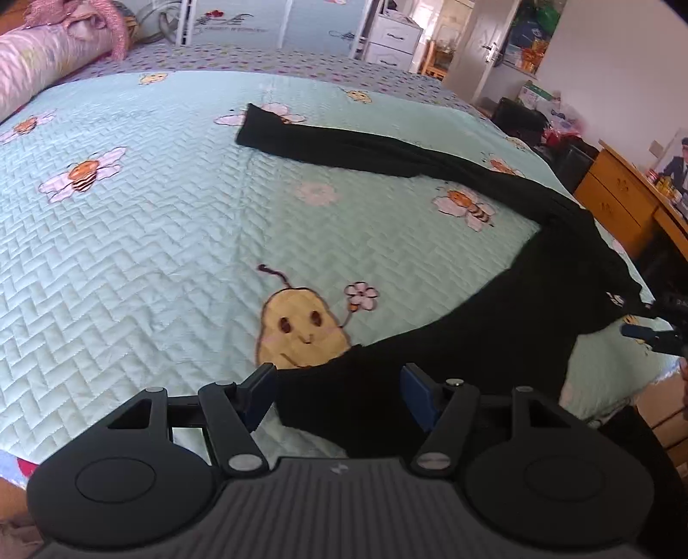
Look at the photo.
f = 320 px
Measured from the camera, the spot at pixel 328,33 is 177.6cm away.
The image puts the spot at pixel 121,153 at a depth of 35.6cm.
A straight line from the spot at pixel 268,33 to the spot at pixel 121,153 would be 211.9cm long.
